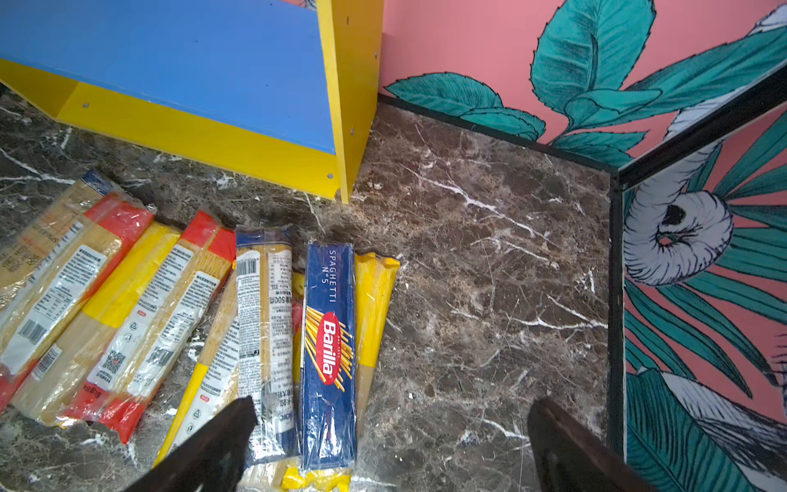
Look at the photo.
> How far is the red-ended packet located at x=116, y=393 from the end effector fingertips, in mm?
about 447 mm
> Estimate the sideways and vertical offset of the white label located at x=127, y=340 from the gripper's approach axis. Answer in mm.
left by 352 mm, down by 173 mm
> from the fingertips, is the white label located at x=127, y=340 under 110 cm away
yes
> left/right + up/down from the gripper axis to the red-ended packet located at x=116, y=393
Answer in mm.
left by 350 mm, down by 217 mm
